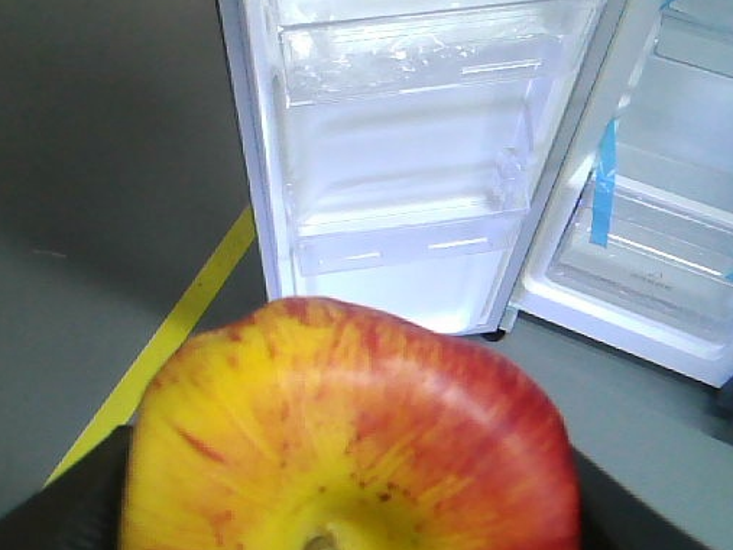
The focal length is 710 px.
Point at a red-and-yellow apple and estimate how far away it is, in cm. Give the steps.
Location: (350, 485)
Endpoints: (127, 484), (576, 484)
Span in pixels = 576 - 127 = 449 px
Physical span ≈ 6.0 cm
Distance = focal length * physical span / span in pixels = 710 * 6.0 / 449 = 9.5 cm
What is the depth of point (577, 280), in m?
1.230
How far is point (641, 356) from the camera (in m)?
1.250
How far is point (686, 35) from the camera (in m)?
1.222
